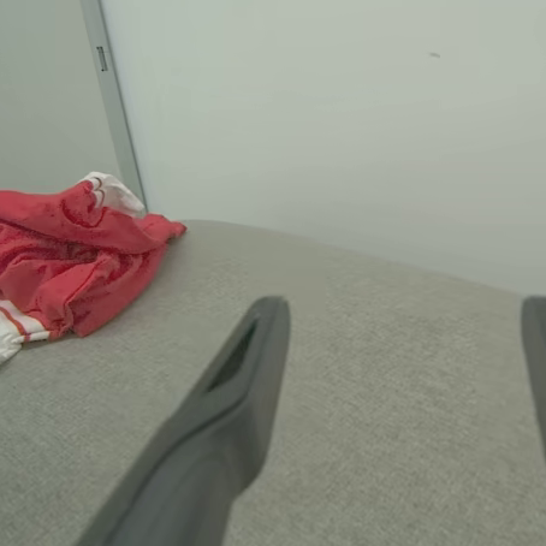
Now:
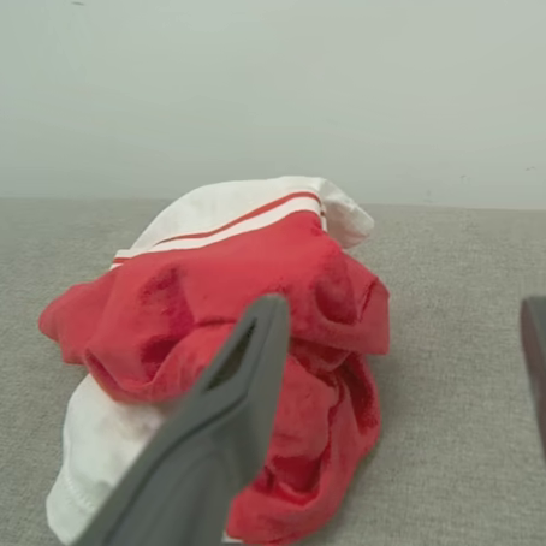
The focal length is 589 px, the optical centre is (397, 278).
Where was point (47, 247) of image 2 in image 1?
[373, 337]
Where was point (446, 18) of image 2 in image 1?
out of view
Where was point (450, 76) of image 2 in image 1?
out of view
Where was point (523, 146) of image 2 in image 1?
out of view
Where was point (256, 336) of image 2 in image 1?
on the gripper
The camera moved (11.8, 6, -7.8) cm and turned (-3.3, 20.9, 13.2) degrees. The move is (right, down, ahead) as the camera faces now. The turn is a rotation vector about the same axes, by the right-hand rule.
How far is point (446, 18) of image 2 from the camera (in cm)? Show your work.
Same point in image 1: out of view, so can't triangulate
Depth ≈ 57.3 cm
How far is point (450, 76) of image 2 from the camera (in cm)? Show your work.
Same point in image 1: out of view, so can't triangulate
Depth ≈ 59.9 cm
